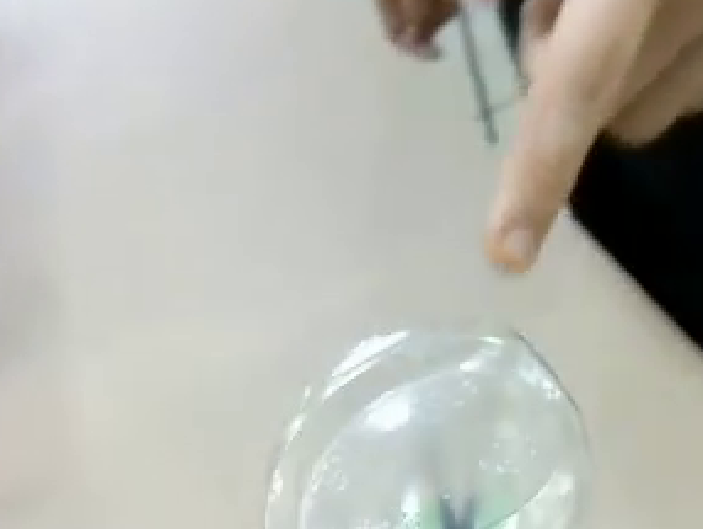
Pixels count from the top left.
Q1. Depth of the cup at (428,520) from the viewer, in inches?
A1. 4.2 inches

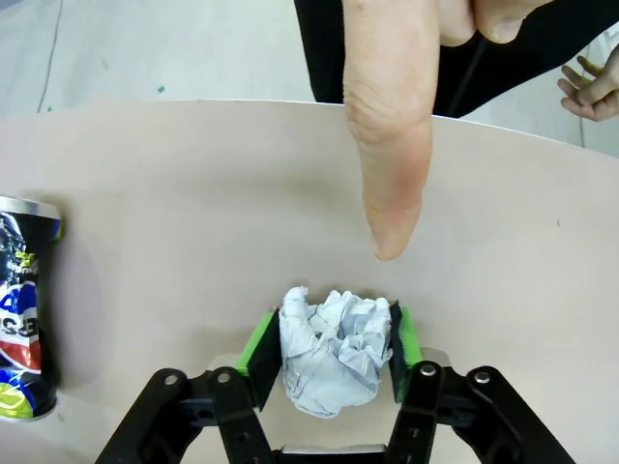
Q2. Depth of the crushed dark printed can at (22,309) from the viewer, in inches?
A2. 4.7 inches

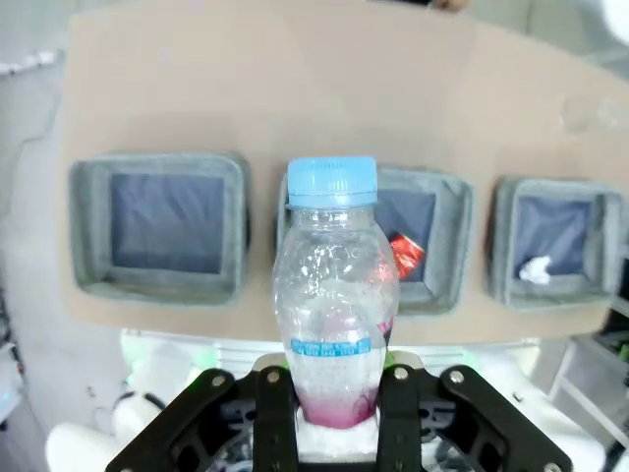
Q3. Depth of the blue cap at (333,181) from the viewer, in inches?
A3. 4.0 inches

